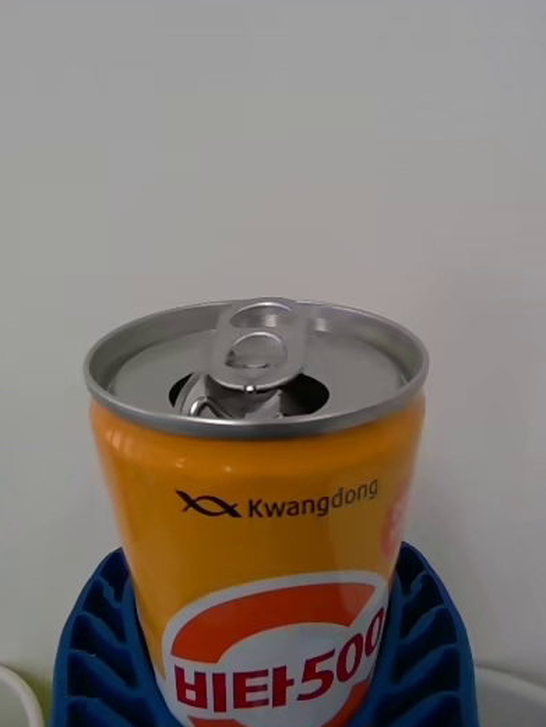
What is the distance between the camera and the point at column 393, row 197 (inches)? about 7.2 inches
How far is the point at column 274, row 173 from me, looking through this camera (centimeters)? about 18.5 centimeters
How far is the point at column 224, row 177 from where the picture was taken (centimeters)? about 18.8 centimeters
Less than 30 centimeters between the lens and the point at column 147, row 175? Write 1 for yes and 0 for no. 1
